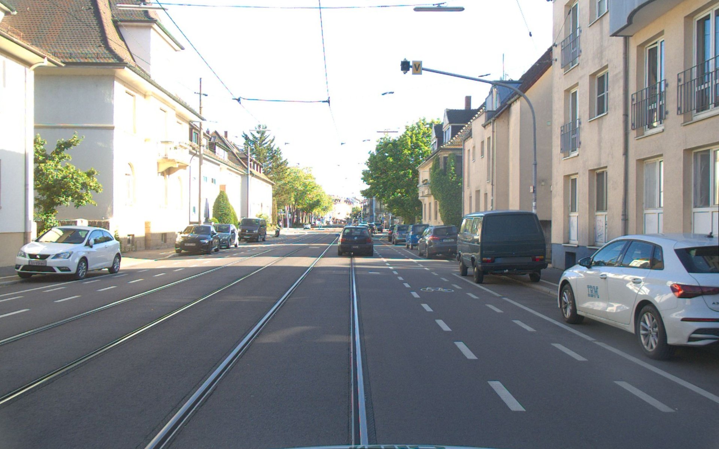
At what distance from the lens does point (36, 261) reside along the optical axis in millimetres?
15925

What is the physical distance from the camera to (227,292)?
13.6 meters

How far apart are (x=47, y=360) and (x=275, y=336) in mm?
2828

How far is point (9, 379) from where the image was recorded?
233 inches

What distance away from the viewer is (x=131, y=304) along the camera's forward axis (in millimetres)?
11405

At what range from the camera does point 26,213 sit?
68.3ft

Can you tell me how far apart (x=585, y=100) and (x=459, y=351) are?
13.8 meters

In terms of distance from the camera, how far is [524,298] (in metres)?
13.6

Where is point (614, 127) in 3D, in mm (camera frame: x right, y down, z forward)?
(6775, -2431, 16465)

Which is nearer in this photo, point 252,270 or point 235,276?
point 235,276

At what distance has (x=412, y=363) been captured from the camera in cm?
683

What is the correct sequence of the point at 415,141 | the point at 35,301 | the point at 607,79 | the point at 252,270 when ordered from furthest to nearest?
the point at 415,141
the point at 252,270
the point at 607,79
the point at 35,301

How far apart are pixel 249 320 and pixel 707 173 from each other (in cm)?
978

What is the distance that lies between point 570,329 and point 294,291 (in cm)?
695

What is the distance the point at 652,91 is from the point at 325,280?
9848 millimetres

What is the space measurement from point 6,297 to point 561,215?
53.5 feet

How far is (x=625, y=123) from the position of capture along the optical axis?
51.2 feet

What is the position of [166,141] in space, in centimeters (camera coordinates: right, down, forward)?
(-1183, -448, 3592)

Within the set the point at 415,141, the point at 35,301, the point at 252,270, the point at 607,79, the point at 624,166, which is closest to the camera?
the point at 35,301

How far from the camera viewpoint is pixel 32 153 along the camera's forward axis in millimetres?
21191

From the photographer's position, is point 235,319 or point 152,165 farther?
point 152,165

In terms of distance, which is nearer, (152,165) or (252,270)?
(252,270)

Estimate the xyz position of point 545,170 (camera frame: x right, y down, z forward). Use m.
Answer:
(8.24, -2.19, 27.70)
